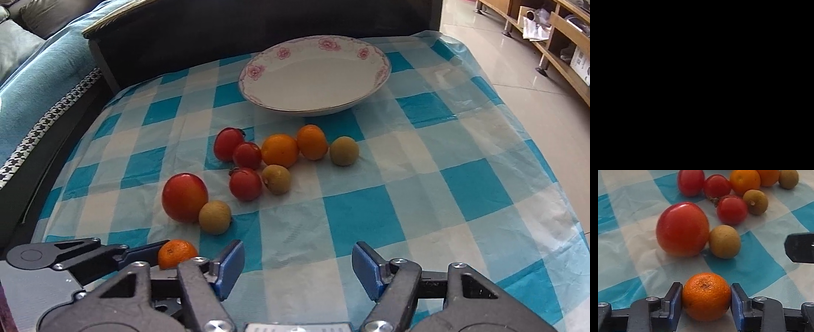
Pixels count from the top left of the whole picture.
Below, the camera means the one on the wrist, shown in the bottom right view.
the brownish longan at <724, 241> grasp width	2.6 centimetres
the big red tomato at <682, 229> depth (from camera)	16.8 centimetres
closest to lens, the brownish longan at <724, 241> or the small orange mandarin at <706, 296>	the small orange mandarin
